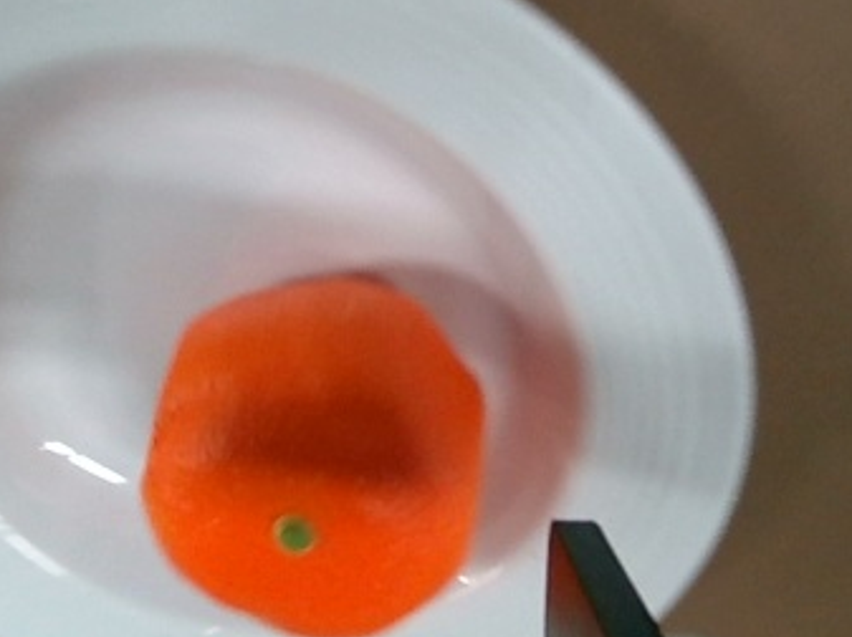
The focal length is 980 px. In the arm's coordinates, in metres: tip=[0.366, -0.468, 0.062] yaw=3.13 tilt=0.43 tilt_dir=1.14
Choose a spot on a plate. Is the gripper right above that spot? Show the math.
Plate: at (87, 109)
Where the gripper would land: (282, 498)
Error right in the image ≈ -0.046 m
Error up in the image ≈ 0.057 m
Image right, in the arm's axes = (cos(yaw), sin(yaw)) = (cos(3.13), sin(3.13)) = (-1.000, 0.012)
Image up, in the arm's axes = (-sin(yaw), cos(yaw)) = (-0.012, -1.000)
Move = error right * image right + error up * image up = -0.046 * (-1.000, 0.012) + 0.057 * (-0.012, -1.000) = (0.045, -0.058) m
New position = tip + move = (0.366, -0.468) + (0.045, -0.058) = (0.411, -0.526) m
Distance to move = sqrt(0.045^2 + (-0.058)^2) = 0.073 m
Lined up (within 0.02 m)? 0.073 >= 0.02, so no
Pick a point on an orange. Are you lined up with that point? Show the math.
Orange: at (309, 489)
Where the gripper would land: (282, 498)
Error right in the image ≈ 0.005 m
Error up in the image ≈ 0.001 m
Image right, in the arm's axes = (cos(yaw), sin(yaw)) = (cos(3.13), sin(3.13)) = (-1.000, 0.012)
Image up, in the arm's axes = (-sin(yaw), cos(yaw)) = (-0.012, -1.000)
Move = error right * image right + error up * image up = 0.005 * (-1.000, 0.012) + 0.001 * (-0.012, -1.000) = (-0.005, -0.001) m
New position = tip + move = (0.366, -0.468) + (-0.005, -0.001) = (0.361, -0.469) m
Distance to move = sqrt((-0.005)^2 + (-0.001)^2) = 0.005 m
Lined up (within 0.02 m)? 0.005 < 0.02, so yes
